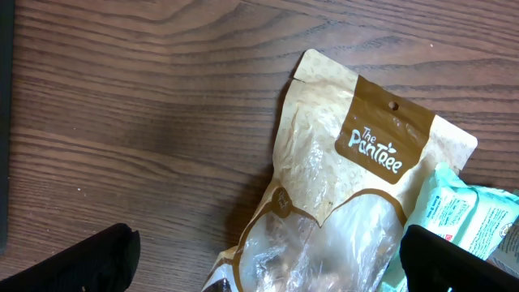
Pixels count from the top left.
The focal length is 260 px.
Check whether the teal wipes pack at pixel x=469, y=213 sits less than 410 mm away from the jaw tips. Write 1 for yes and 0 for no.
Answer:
1
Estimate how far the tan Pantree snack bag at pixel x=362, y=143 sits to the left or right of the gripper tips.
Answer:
right: 71 mm
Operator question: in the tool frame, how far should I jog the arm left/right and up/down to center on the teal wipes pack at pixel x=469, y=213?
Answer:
right: 146 mm and down: 50 mm
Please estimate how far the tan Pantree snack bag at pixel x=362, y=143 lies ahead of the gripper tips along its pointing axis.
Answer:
94 mm
